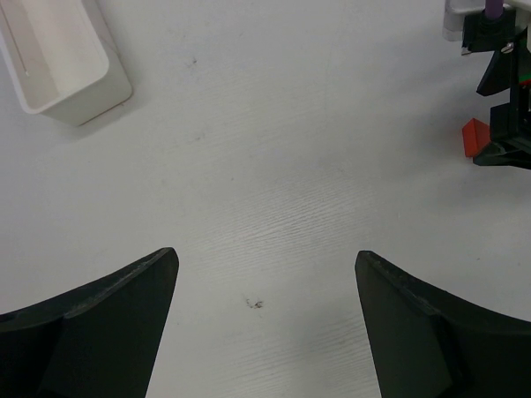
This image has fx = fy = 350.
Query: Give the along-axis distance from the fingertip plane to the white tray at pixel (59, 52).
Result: 0.324 m.
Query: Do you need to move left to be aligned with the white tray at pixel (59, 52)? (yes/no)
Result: Yes.
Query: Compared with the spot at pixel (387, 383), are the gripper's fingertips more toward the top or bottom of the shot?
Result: Top.
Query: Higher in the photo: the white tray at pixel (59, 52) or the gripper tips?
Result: The white tray at pixel (59, 52).
